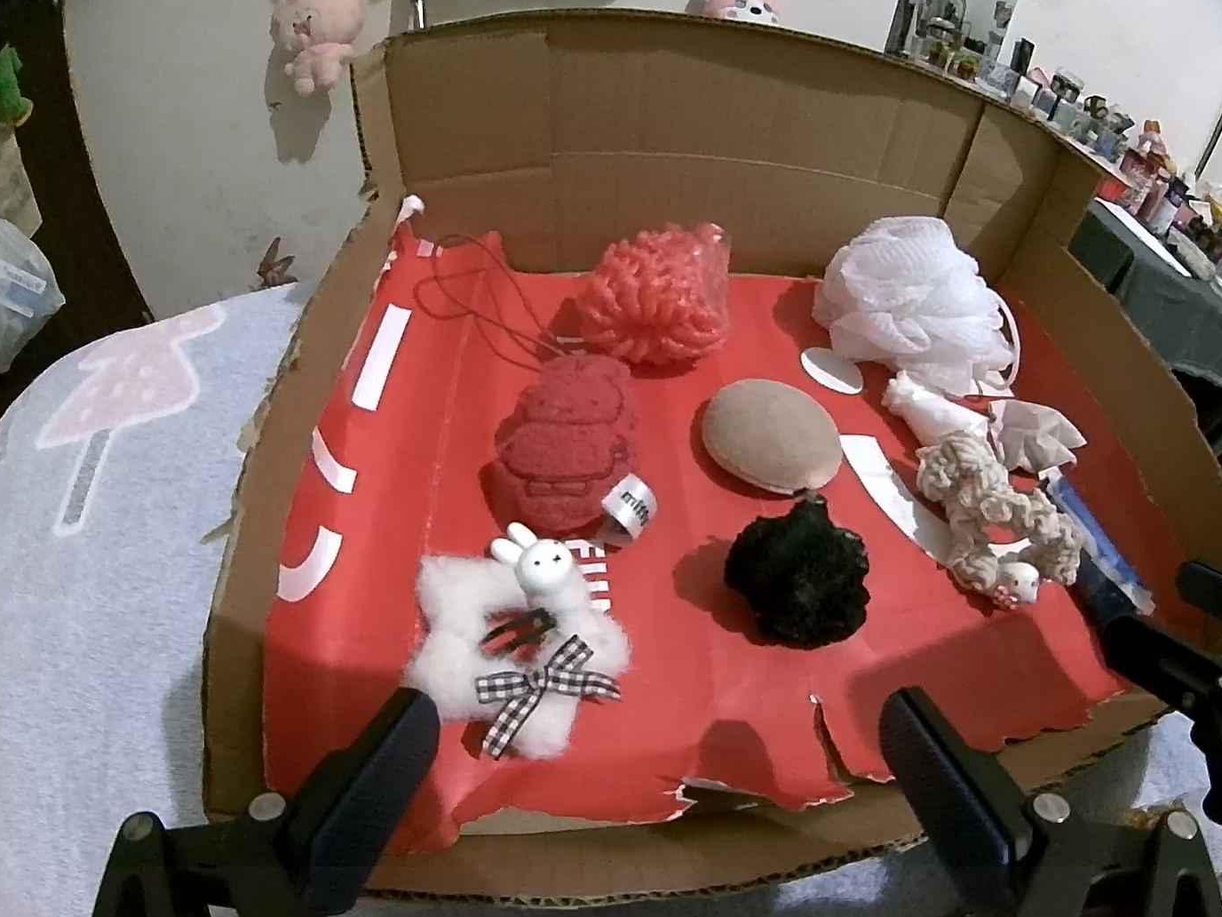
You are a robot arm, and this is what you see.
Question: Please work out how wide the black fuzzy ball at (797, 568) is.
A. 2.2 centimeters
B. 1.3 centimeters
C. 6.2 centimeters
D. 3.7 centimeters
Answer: D.

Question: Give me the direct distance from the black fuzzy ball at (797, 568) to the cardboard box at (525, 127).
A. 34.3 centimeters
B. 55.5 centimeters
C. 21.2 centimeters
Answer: C.

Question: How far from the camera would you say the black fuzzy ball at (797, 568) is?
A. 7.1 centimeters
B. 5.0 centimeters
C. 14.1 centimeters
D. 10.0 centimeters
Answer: C.

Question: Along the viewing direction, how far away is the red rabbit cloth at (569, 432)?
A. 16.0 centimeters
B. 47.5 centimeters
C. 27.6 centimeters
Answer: A.

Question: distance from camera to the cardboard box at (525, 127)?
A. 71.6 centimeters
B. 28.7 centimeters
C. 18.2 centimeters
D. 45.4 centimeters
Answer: C.

